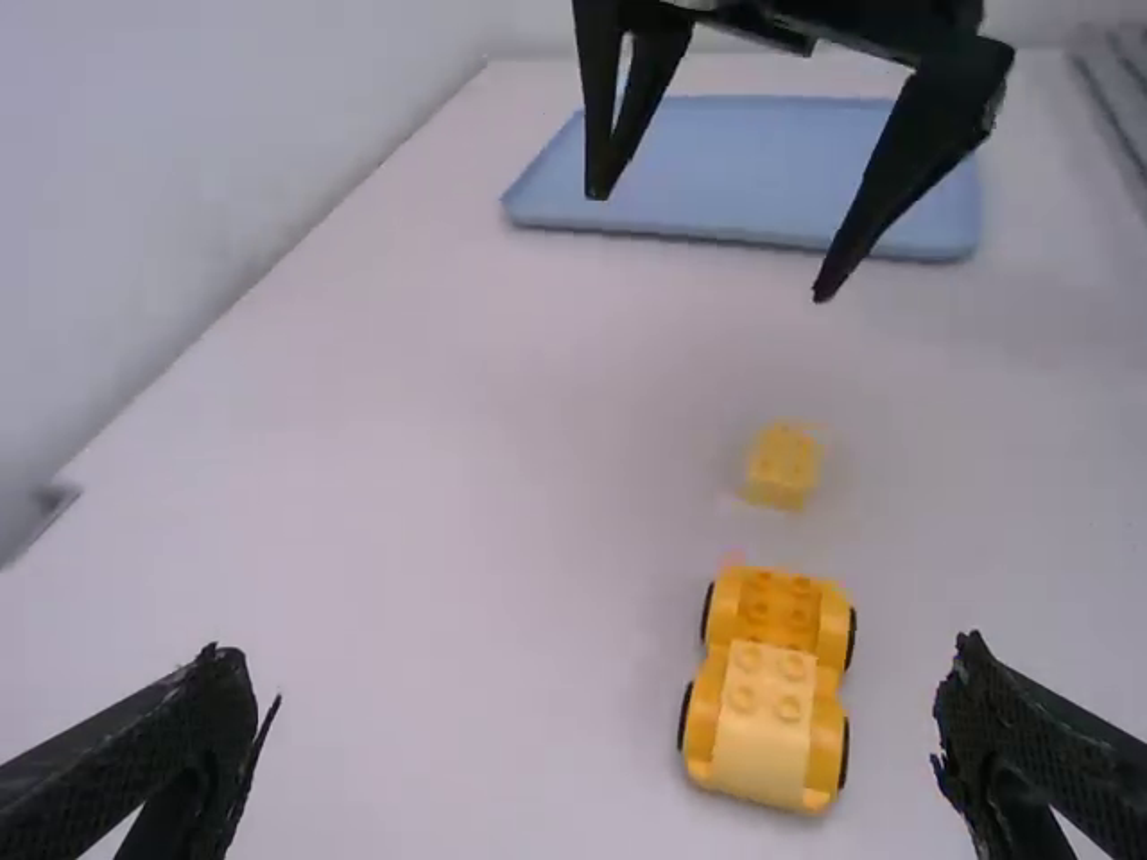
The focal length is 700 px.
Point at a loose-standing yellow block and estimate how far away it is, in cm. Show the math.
Pixel: (782, 470)
Edges: (748, 457), (818, 473)
Size in pixels = sqrt((818 - 748)^2 + (473 - 457)^2) = 72 px
True size ≈ 3.5 cm
Depth = focal length * true size / size in pixels = 700 * 3.5 / 72 = 34.0 cm
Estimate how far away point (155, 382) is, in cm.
49.3
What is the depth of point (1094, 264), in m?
0.474
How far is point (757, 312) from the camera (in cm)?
47.5
